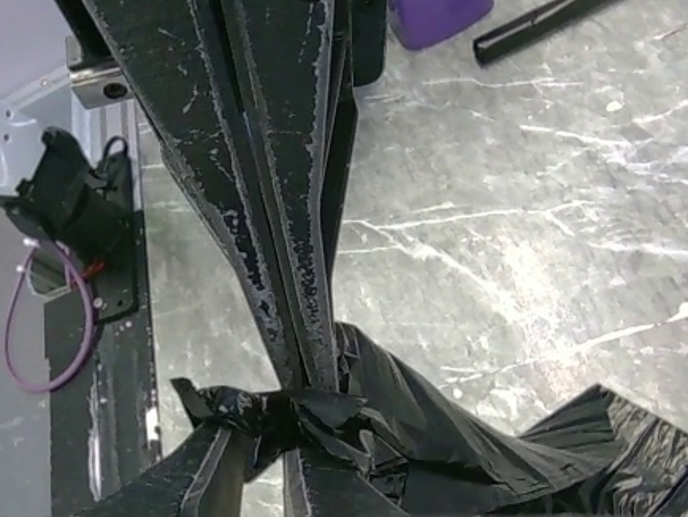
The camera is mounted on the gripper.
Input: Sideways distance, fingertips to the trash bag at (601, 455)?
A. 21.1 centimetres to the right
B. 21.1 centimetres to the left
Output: A.
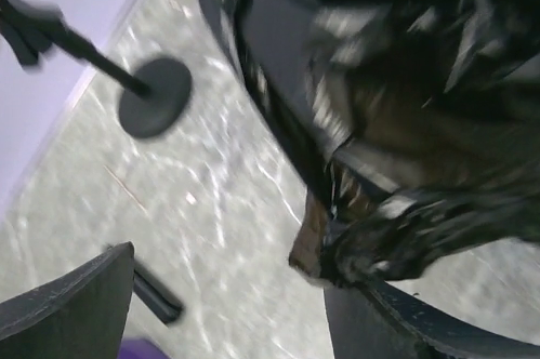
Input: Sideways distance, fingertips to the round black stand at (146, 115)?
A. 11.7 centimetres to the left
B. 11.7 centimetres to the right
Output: A.
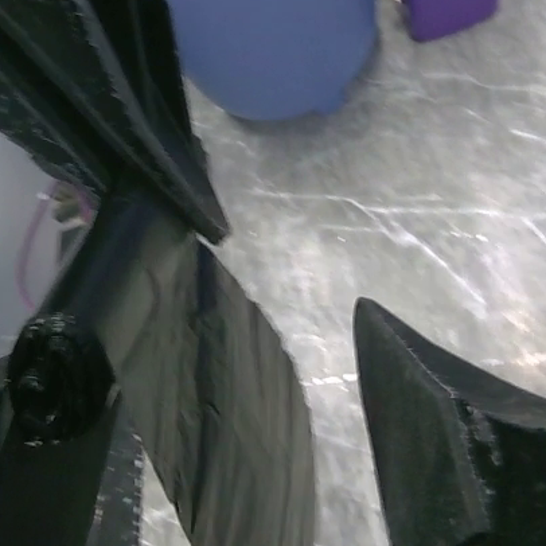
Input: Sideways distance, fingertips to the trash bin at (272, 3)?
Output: 1.2 centimetres to the right
